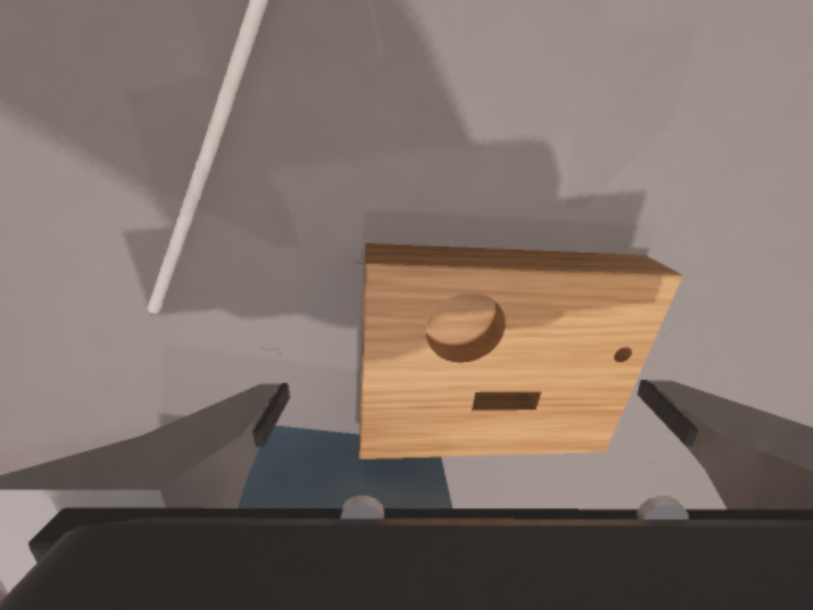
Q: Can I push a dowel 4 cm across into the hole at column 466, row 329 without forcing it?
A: No
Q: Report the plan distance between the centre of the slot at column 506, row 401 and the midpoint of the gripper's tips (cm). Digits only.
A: 4
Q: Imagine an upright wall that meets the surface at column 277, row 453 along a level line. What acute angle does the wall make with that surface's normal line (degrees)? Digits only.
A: 90
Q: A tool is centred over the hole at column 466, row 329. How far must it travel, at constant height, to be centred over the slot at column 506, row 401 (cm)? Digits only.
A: 4
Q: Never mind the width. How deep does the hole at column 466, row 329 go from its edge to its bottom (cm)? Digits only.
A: 1
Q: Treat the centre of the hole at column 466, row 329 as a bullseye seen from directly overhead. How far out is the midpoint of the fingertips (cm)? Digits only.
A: 1
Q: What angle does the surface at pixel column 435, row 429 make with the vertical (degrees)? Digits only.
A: 90
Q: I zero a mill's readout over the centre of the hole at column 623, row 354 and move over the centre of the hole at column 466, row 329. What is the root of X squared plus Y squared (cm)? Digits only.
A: 6
